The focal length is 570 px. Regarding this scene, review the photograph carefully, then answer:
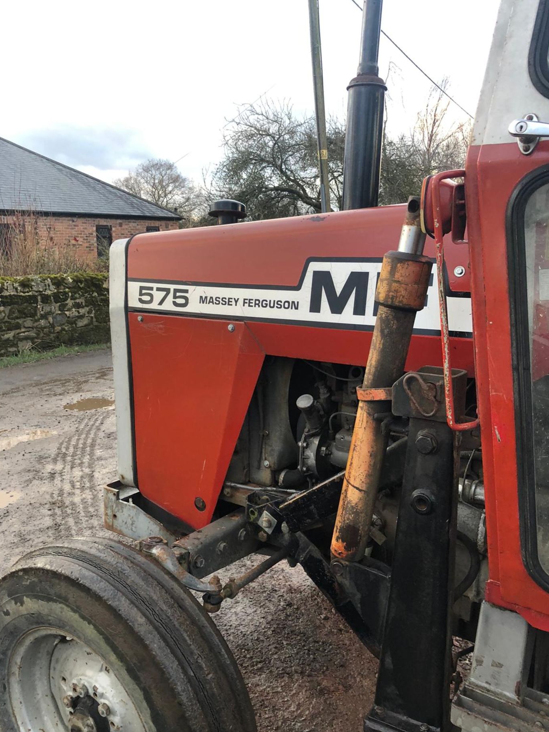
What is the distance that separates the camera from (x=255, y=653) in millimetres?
2447

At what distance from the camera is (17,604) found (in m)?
1.64

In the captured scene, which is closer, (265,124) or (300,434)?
(300,434)

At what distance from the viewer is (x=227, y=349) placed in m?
2.00

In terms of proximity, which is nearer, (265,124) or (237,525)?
(237,525)

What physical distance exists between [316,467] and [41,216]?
1443 centimetres

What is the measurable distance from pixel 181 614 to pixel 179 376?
92 cm

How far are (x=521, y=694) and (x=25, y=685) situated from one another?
1.43 m

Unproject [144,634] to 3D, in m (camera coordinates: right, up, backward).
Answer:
(-0.32, -0.67, -1.42)

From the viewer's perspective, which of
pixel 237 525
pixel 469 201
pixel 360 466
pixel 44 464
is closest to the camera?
pixel 469 201

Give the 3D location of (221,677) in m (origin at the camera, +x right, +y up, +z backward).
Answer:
(-0.13, -0.79, -1.45)

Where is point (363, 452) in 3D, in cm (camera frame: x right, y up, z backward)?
(22, -21, -138)

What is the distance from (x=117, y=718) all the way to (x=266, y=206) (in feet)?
45.6

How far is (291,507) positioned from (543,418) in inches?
37.3

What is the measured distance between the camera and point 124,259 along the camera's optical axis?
2304 mm

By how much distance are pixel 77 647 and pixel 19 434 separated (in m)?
4.08

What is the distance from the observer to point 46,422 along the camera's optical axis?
568cm

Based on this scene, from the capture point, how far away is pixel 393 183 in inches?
512

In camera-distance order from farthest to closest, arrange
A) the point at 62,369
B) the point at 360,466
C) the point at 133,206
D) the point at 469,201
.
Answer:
the point at 133,206 > the point at 62,369 > the point at 360,466 > the point at 469,201

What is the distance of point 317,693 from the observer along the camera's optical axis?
2224mm

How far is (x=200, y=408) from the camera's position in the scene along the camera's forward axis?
210 centimetres

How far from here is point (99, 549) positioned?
1615 millimetres

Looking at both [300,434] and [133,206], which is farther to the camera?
[133,206]
